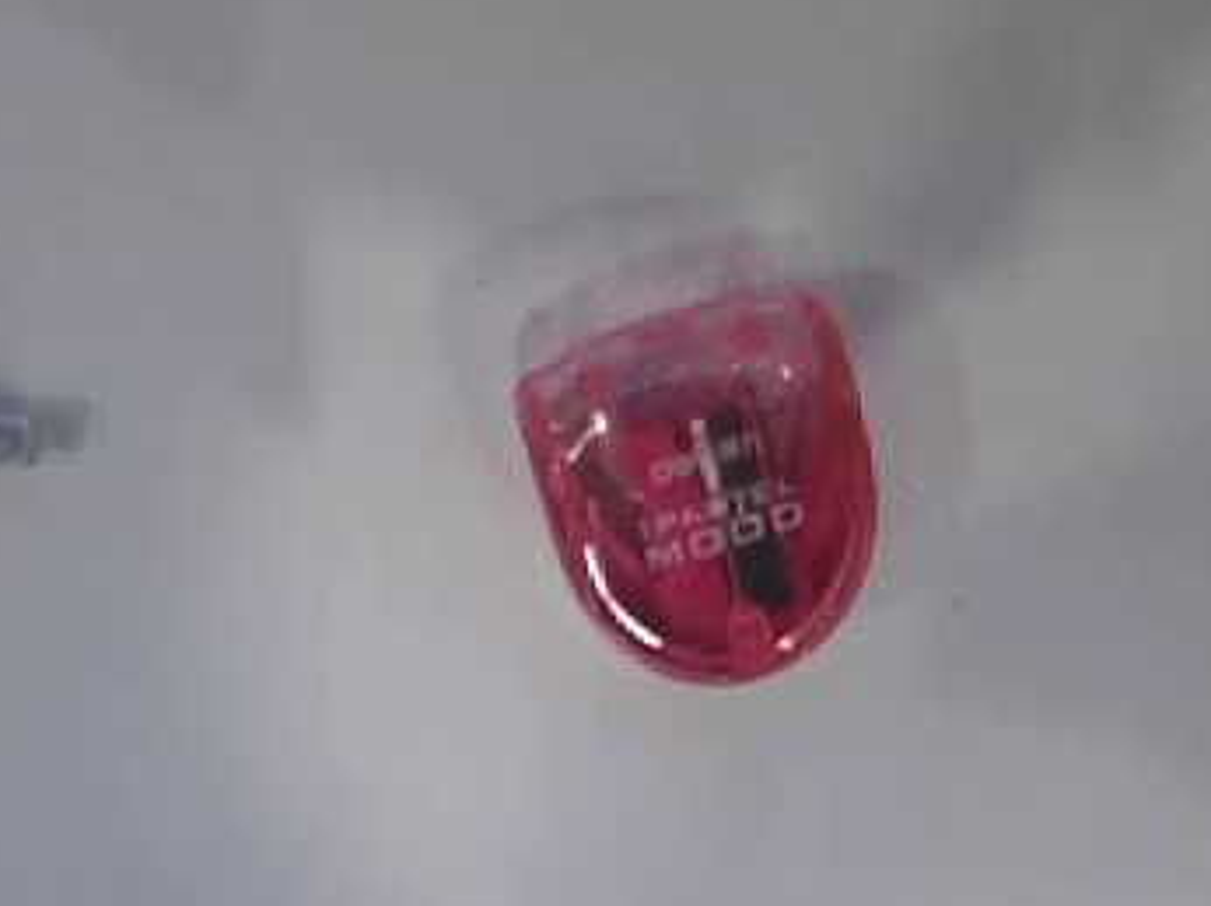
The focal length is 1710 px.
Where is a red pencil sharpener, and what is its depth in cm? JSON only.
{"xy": [694, 439], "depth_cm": 18.4}
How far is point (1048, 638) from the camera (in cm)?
21.3
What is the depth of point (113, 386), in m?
0.193
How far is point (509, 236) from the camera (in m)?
0.191
